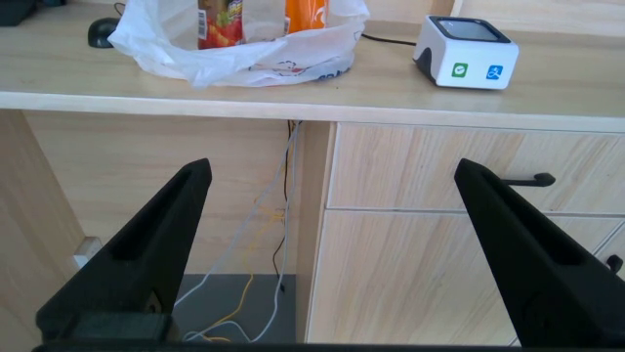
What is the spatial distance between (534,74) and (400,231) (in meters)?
0.294

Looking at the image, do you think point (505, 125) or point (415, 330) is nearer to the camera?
point (505, 125)

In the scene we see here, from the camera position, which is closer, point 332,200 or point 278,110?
point 278,110

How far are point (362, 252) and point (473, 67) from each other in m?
0.315

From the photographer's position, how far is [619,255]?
58.5 cm

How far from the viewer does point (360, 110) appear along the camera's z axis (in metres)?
0.354

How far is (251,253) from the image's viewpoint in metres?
1.175

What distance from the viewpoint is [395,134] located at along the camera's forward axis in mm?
379

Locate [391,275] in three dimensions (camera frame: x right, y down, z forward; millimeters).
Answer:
(146, 161, 565)

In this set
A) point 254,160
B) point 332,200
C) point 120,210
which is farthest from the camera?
point 120,210

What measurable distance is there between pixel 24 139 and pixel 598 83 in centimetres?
119.3

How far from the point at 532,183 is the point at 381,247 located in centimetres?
23.5

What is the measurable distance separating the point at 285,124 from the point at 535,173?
1.888ft

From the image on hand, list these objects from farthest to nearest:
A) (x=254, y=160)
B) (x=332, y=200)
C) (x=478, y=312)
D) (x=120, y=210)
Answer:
(x=120, y=210) > (x=254, y=160) > (x=478, y=312) > (x=332, y=200)

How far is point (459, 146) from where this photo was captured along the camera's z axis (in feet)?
1.292

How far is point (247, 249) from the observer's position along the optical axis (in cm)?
115.8

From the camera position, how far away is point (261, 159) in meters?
0.908

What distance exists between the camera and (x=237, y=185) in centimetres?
97.5

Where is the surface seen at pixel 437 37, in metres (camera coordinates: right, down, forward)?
(0.163, -0.186, 0.397)

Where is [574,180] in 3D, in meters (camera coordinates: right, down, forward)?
(0.375, -0.007, 0.442)

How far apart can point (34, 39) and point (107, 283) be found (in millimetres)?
580

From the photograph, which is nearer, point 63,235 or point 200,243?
point 63,235

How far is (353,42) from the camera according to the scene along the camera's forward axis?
42.4 cm
